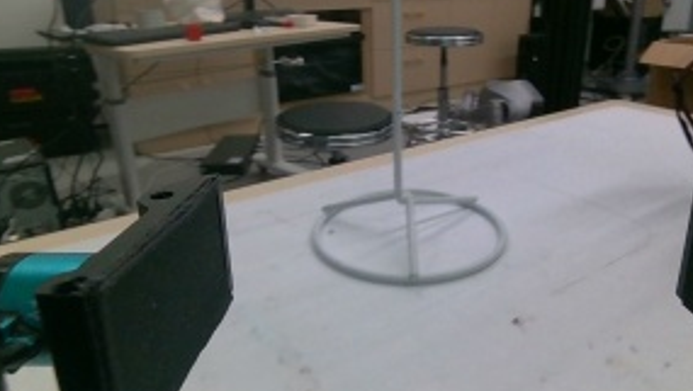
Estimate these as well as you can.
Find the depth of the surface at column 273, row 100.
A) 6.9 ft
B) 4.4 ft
A
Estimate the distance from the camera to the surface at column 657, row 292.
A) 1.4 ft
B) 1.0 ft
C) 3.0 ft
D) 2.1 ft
B
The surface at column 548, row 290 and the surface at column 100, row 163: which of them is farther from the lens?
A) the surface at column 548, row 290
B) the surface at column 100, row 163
B
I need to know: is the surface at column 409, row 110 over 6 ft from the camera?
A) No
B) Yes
B
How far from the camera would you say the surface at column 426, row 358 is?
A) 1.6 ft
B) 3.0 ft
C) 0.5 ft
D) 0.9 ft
D
